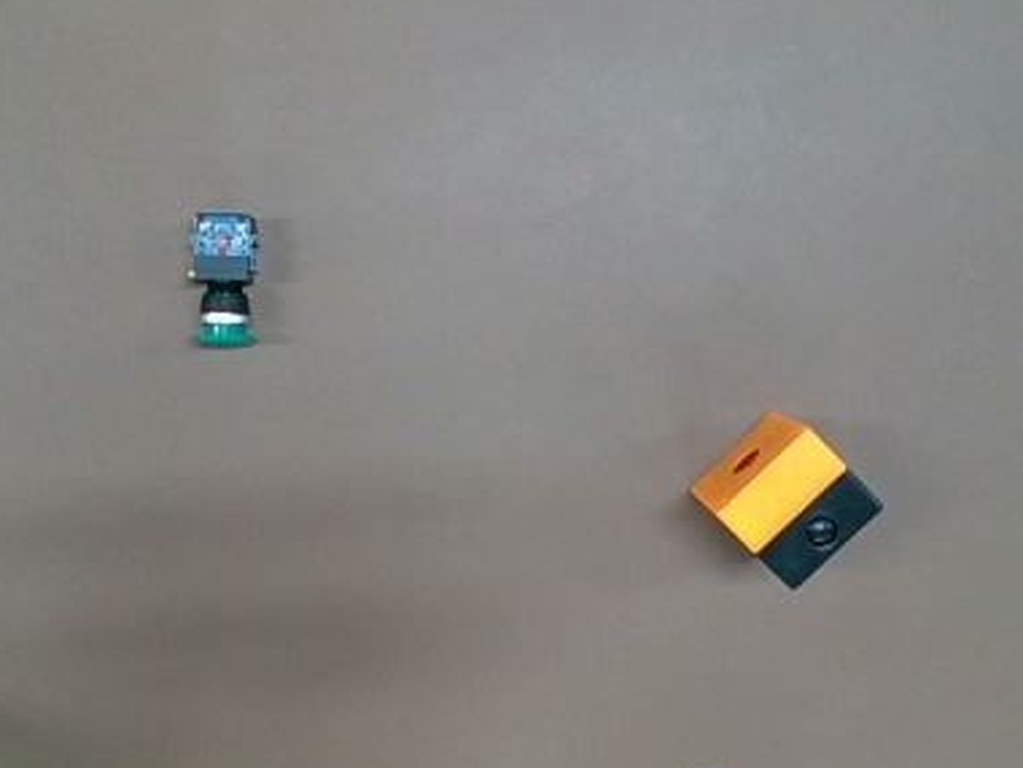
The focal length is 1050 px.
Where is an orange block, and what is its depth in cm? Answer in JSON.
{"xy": [779, 464], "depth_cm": 58.3}
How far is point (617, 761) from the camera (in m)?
0.686
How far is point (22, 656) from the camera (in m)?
0.684
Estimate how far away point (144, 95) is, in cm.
63.8
